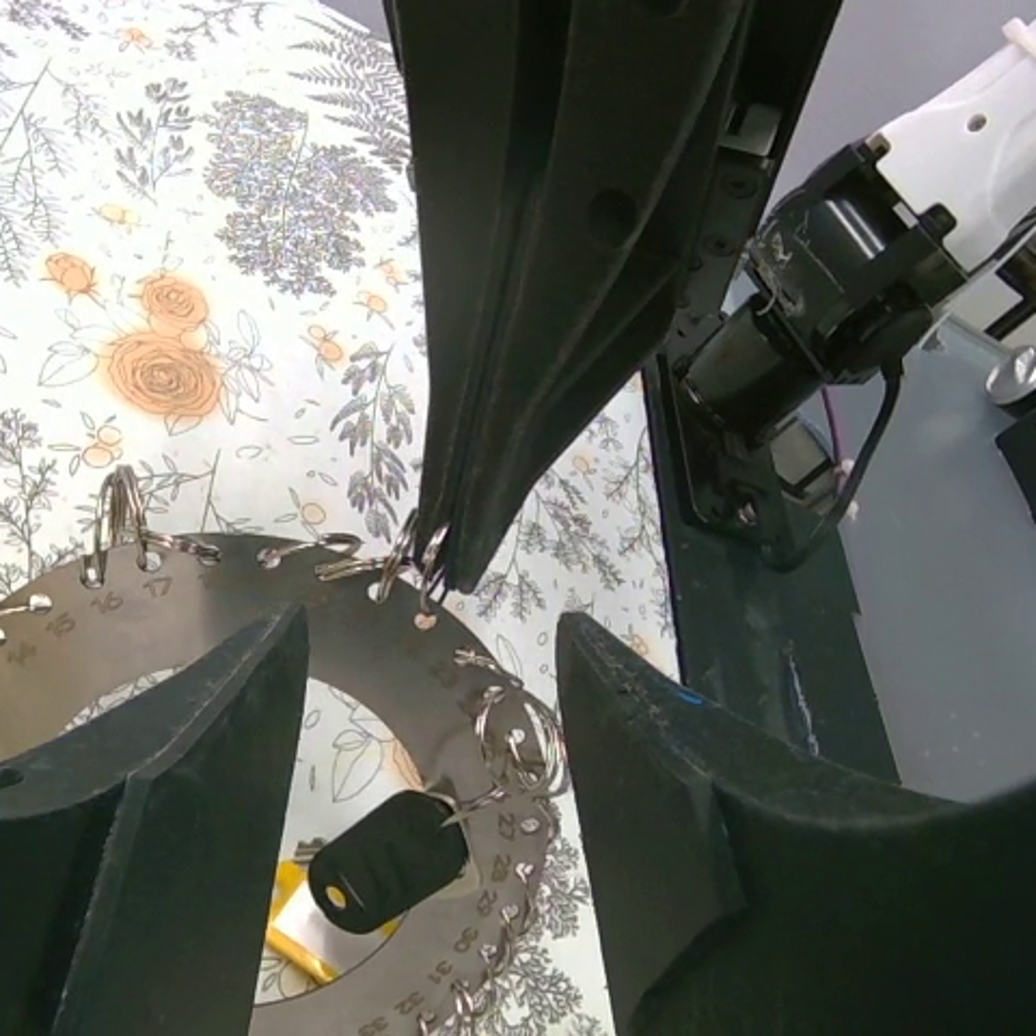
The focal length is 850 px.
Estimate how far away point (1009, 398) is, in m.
0.69
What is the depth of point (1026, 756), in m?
0.45
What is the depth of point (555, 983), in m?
0.26
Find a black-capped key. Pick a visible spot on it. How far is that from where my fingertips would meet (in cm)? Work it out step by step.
Where the fingertips would meet: pixel (428, 628), depth ≈ 14.9 cm
Black-capped key: pixel (402, 851), depth ≈ 17.4 cm
Forward = object depth - fingertip depth = 17.4 - 14.9 = 2.5 cm
Right of the fingertips ≈ -0.6 cm
Down from the fingertips ≈ 4.9 cm
Total distance = √(forward² + right² + down²) = √(2.5² + (-0.6)² + 4.9²) = 5.5 cm
